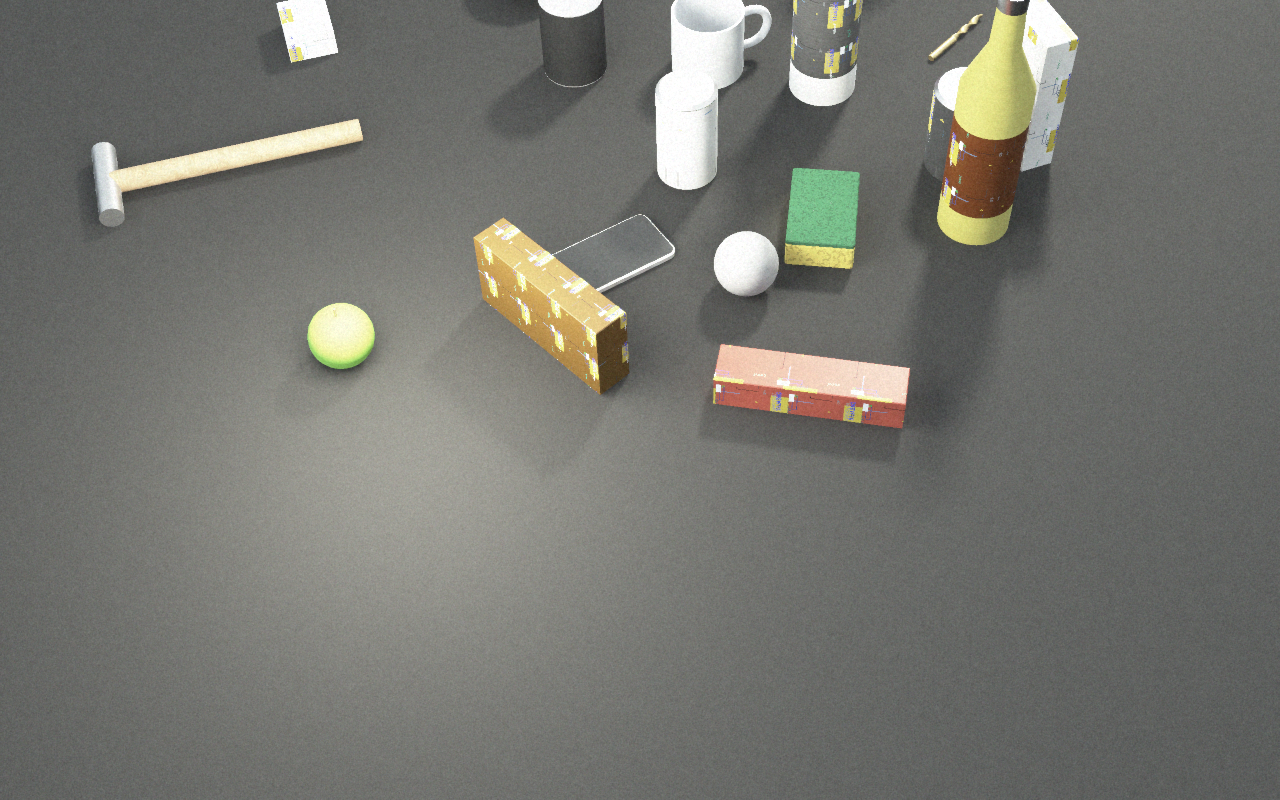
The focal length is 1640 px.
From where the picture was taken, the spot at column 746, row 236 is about one hundred sixty-six centimetres away.
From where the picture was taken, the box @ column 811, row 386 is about one hundred fifty-seven centimetres away.
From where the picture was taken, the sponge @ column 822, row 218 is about one hundred seventy-one centimetres away.
